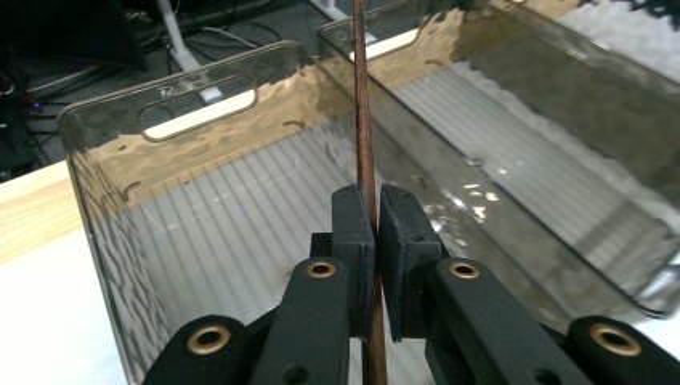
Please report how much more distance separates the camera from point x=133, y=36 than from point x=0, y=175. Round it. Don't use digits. Twenty centimetres.
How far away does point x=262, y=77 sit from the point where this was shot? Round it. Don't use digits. Twenty-five centimetres.
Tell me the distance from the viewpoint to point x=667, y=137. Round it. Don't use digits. Twenty-four centimetres.
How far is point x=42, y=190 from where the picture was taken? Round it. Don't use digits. Twenty-seven centimetres.
